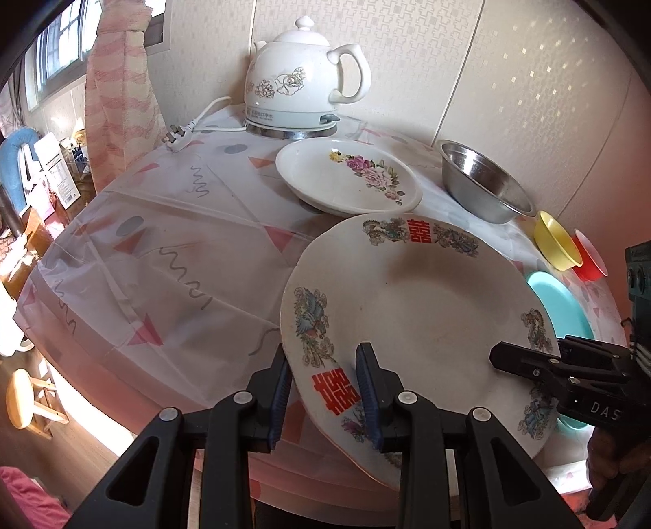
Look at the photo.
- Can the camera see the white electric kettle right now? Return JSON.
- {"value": true}
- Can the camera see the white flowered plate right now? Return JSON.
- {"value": true}
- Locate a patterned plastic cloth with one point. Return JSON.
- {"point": [163, 261]}
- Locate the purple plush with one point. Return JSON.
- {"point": null}
